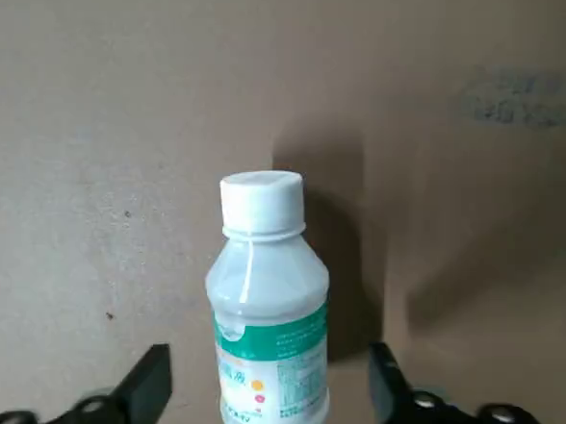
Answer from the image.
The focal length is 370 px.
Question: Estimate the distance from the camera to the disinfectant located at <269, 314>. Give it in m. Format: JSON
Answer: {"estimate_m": 0.122}

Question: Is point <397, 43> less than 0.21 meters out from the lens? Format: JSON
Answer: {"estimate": true}

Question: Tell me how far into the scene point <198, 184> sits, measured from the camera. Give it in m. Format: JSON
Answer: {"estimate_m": 0.160}

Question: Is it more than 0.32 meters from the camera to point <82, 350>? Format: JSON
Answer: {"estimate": false}

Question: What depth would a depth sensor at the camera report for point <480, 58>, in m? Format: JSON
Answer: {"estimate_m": 0.130}

